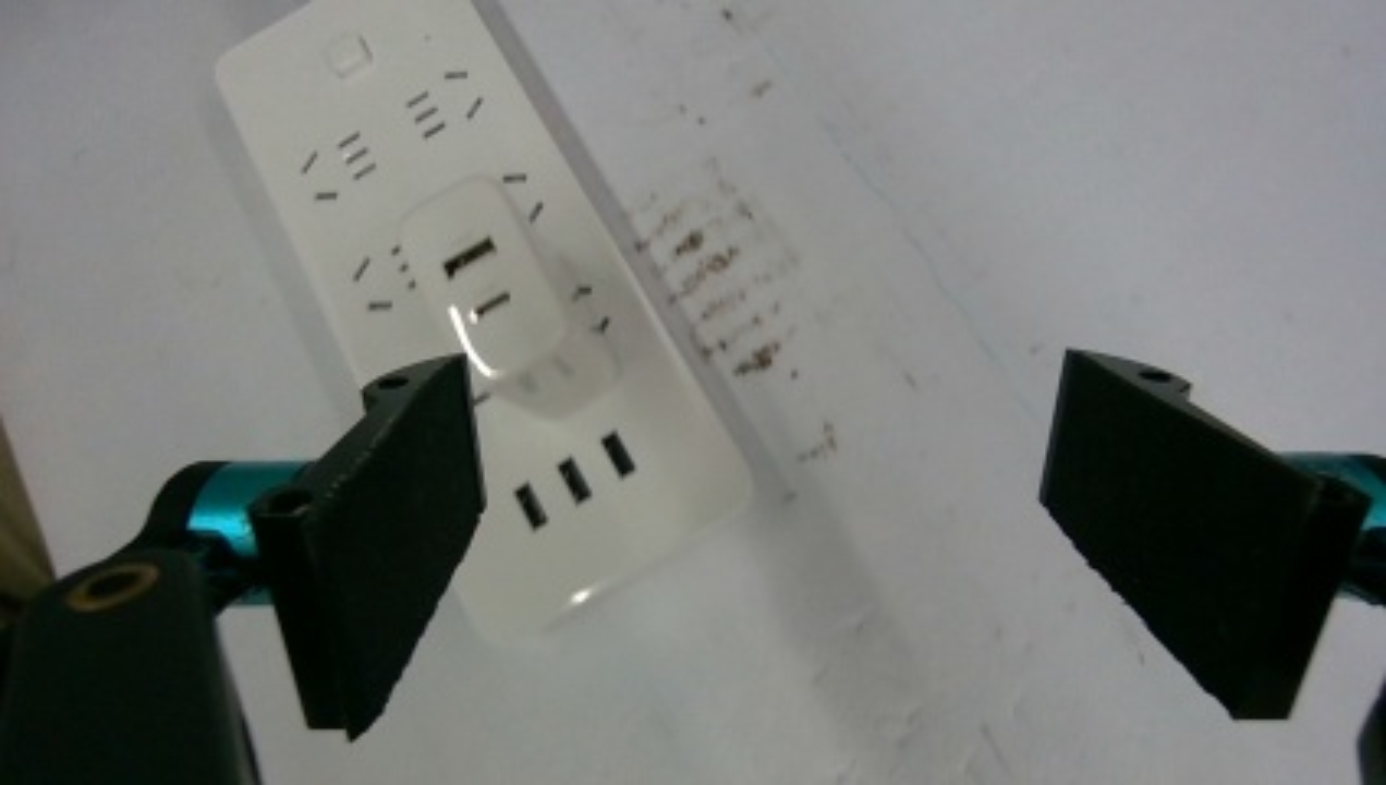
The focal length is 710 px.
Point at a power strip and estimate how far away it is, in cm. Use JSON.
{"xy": [449, 237], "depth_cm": 16.1}
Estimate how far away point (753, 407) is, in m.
0.222
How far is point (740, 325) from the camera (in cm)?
22.8
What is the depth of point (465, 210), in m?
0.161
